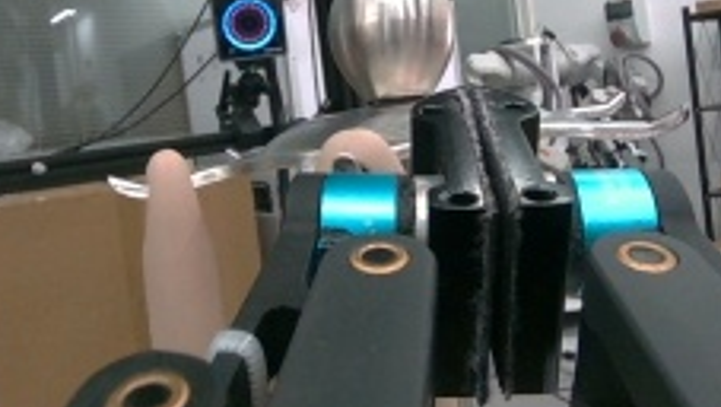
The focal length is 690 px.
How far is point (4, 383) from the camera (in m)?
1.719
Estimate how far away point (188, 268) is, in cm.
14.7
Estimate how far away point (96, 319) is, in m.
1.844
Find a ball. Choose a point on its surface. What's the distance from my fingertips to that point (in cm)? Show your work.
Where the fingertips would meet: pixel (452, 162), depth ≈ 11.2 cm
Ball: pixel (389, 30), depth ≈ 16.6 cm
Ahead = object depth − fingertip depth = 16.6 − 11.2 = 5.4 cm
Right of the fingertips ≈ -1.1 cm
Down from the fingertips ≈ -2.9 cm
Total distance = √(ahead² + right² + down²) = √(5.4² + (-1.1)² + (-2.9)²) = 6.2 cm
